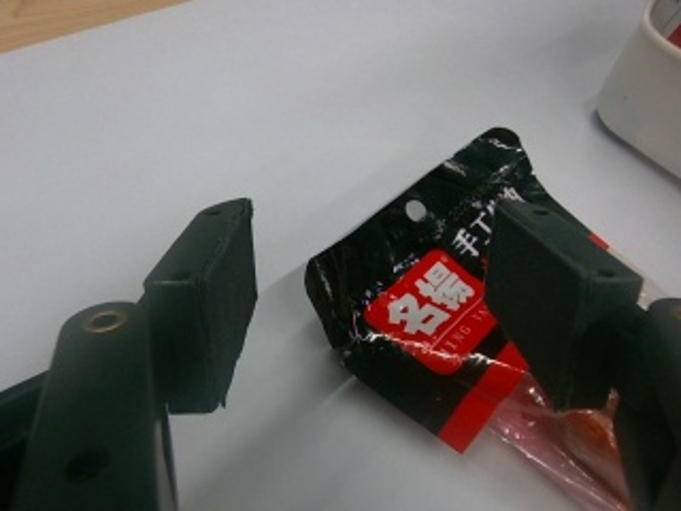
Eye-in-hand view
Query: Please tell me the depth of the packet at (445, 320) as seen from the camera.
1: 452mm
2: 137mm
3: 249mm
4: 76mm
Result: 2
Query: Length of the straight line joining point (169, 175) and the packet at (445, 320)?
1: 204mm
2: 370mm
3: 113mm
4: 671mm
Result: 3
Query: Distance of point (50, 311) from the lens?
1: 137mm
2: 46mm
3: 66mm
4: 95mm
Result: 1
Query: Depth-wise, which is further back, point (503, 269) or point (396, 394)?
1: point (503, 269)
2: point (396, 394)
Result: 2
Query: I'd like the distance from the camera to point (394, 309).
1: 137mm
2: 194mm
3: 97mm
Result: 1
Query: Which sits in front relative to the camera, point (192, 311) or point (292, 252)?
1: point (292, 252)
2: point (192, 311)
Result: 2
